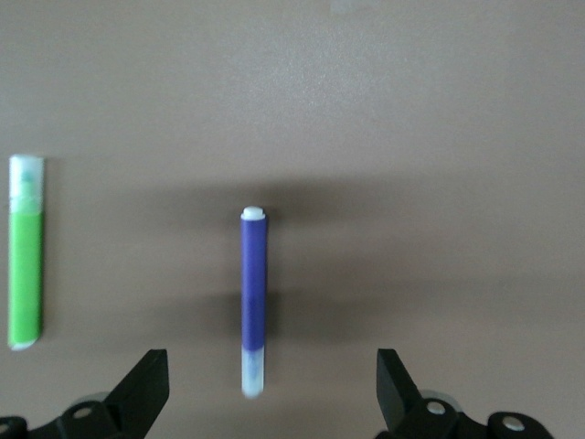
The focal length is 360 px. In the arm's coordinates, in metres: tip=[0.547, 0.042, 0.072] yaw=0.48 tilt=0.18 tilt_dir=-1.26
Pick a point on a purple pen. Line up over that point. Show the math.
Purple pen: pixel (253, 303)
Spot straight below the gripper: (283, 287)
Error right in the image ≈ -0.019 m
Error up in the image ≈ -0.007 m
Image right, in the arm's axes = (cos(yaw), sin(yaw)) = (cos(0.48), sin(0.48)) = (0.887, 0.462)
Image up, in the arm's axes = (-sin(yaw), cos(yaw)) = (-0.462, 0.887)
Move = error right · image right + error up · image up = -0.019 · (0.887, 0.462) + (-0.007) · (-0.462, 0.887) = (-0.014, -0.015) m
Target = tip + move = (0.547, 0.042) + (-0.014, -0.015) = (0.533, 0.027) m
Length of the move = √((-0.014)² + (-0.015)²) = 0.021 m
Already lined up (within 0.02 m)? 0.021 ≥ 0.02, so no
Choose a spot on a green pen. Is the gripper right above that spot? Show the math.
Green pen: pixel (26, 251)
Spot straight below the gripper: (283, 287)
Error right in the image ≈ -0.165 m
Error up in the image ≈ 0.030 m
Image right, in the arm's axes = (cos(yaw), sin(yaw)) = (cos(0.48), sin(0.48)) = (0.887, 0.462)
Image up, in the arm's axes = (-sin(yaw), cos(yaw)) = (-0.462, 0.887)
Move = error right · image right + error up · image up = -0.165 · (0.887, 0.462) + 0.030 · (-0.462, 0.887) = (-0.160, -0.050) m
Target = tip + move = (0.547, 0.042) + (-0.160, -0.050) = (0.387, -0.008) m
Length of the move = √((-0.160)² + (-0.050)²) = 0.168 m
Lined up (within 0.02 m)? 0.168 ≥ 0.02, so no
